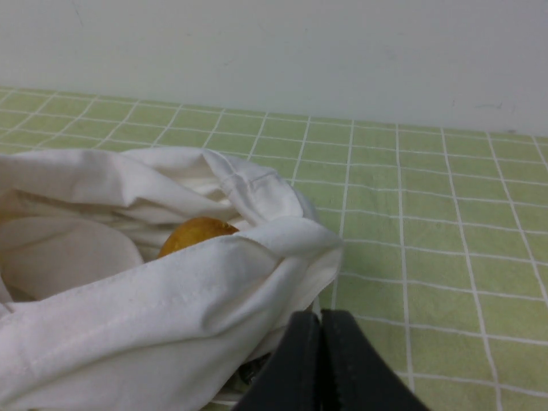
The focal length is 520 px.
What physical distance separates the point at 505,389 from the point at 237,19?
1.462ft

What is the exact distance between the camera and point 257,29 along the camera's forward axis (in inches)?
22.56

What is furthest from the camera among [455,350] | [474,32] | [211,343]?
[474,32]

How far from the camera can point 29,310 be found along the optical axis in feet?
0.799

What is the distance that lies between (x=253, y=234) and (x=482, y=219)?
27.9 cm

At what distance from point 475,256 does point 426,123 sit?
0.238m

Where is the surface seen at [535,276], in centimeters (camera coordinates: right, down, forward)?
(20.8, 5.7, 40.5)

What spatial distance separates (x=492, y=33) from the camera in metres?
0.534

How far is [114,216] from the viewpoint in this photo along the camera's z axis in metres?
0.375

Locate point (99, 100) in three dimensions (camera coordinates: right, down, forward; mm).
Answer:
(-217, -131, 657)

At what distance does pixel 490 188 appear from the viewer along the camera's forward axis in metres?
0.510

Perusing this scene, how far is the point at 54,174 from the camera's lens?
13.31 inches

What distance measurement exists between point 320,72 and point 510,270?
0.306 meters

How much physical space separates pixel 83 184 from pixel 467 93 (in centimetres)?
43.2

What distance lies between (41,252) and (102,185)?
59mm

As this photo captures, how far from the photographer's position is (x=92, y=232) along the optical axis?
365mm

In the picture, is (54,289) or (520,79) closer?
(54,289)

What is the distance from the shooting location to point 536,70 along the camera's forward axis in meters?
0.551

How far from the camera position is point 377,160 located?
54.8 centimetres

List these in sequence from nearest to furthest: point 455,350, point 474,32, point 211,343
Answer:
1. point 211,343
2. point 455,350
3. point 474,32

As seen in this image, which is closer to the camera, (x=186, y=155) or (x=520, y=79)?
(x=186, y=155)

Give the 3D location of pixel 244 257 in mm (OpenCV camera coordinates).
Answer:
(-15, 26, 263)

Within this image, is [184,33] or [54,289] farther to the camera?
[184,33]
